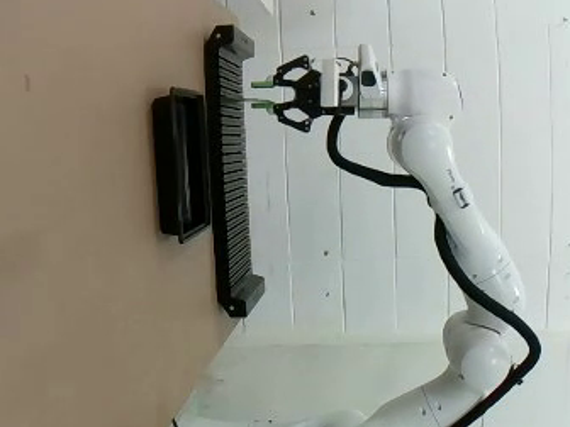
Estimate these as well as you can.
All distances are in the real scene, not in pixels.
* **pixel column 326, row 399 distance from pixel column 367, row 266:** 0.52 m.
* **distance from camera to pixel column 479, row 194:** 2.03 m.
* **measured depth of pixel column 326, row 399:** 2.19 m.
